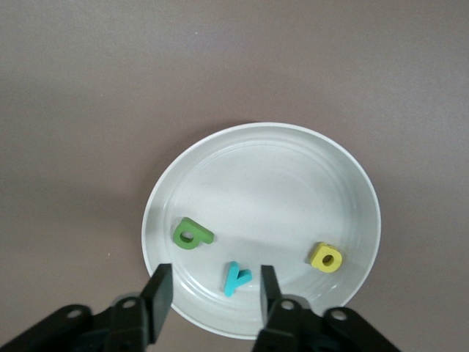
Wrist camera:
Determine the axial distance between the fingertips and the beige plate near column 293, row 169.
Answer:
0.08 m
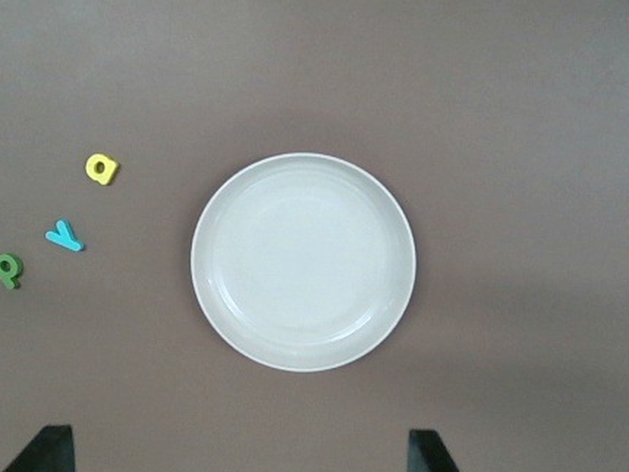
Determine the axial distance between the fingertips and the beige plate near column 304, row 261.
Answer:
0.36 m
